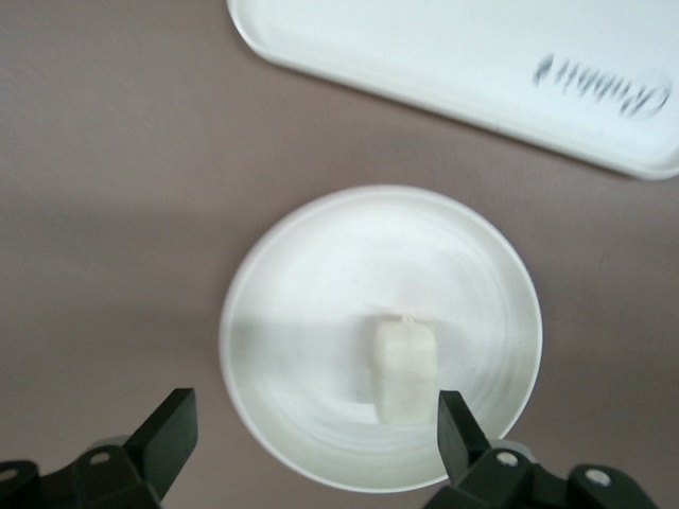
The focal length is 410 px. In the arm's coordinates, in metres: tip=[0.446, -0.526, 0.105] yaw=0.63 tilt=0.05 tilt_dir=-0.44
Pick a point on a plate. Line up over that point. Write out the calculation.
Plate: at (309, 308)
Going straight down, the gripper lands at: (323, 333)
Error right in the image ≈ -0.008 m
Error up in the image ≈ 0.017 m
Image right, in the arm's axes = (cos(yaw), sin(yaw)) = (cos(0.63), sin(0.63)) = (0.808, 0.589)
Image up, in the arm's axes = (-sin(yaw), cos(yaw)) = (-0.589, 0.808)
Move = error right × image right + error up × image up = -0.008 × (0.808, 0.589) + 0.017 × (-0.589, 0.808) = (-0.016, 0.009) m
New position = tip + move = (0.446, -0.526) + (-0.016, 0.009) = (0.430, -0.517) m
Distance to move = √((-0.016)² + 0.009²) = 0.018 m
Lined up to begin with (within 0.02 m)? 0.018 < 0.02, so yes
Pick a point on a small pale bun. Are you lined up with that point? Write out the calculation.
Small pale bun: at (403, 369)
Going straight down, the gripper lands at: (323, 333)
Error right in the image ≈ 0.049 m
Error up in the image ≈ -0.019 m
Image right, in the arm's axes = (cos(yaw), sin(yaw)) = (cos(0.63), sin(0.63)) = (0.808, 0.589)
Image up, in the arm's axes = (-sin(yaw), cos(yaw)) = (-0.589, 0.808)
Move = error right × image right + error up × image up = 0.049 × (0.808, 0.589) + (-0.019) × (-0.589, 0.808) = (0.051, 0.014) m
New position = tip + move = (0.446, -0.526) + (0.051, 0.014) = (0.497, -0.512) m
Distance to move = √(0.051² + 0.014²) = 0.053 m
Lined up (within 0.02 m)? 0.053 ≥ 0.02, so no
